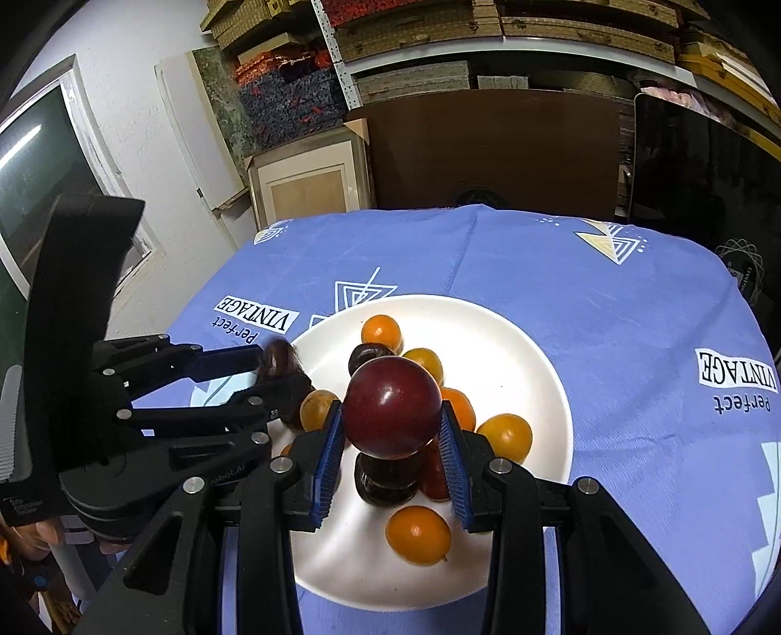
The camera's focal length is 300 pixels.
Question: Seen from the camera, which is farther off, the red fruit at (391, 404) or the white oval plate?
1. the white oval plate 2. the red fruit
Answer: 1

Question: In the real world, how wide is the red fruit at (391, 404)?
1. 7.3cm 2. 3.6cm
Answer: 2

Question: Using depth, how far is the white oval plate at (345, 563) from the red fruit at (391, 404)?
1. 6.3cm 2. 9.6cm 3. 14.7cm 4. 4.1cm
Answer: 3

